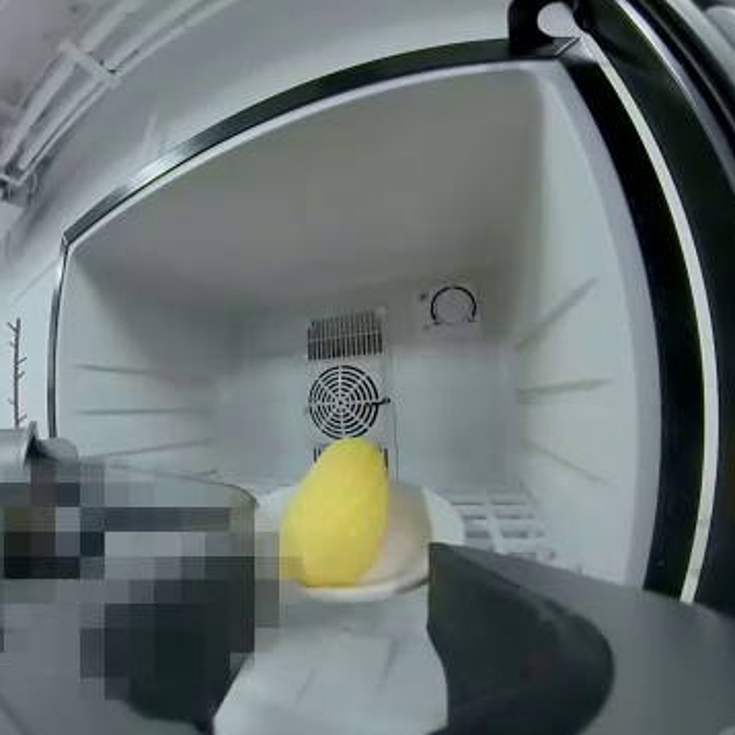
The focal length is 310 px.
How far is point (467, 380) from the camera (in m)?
0.295
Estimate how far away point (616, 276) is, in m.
0.087
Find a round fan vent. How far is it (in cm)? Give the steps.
Pixel: (343, 401)
Edge pixels: (312, 386), (376, 418)
Size in the image = √((376 - 312)² + (418 - 386)²) = 72 px
Actual size ≈ 7.9 cm
Depth = focal length · actual size / size in the image = 310 · 7.9 / 72 = 34.0 cm
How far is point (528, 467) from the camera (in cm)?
22.3
